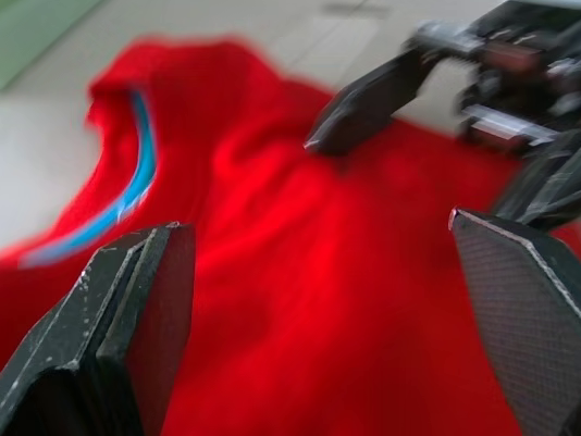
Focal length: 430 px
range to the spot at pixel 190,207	163 millimetres
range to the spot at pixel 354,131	178 millimetres
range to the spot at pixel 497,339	81 millimetres
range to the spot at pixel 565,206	118 millimetres
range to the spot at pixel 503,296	79 millimetres
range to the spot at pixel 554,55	139 millimetres
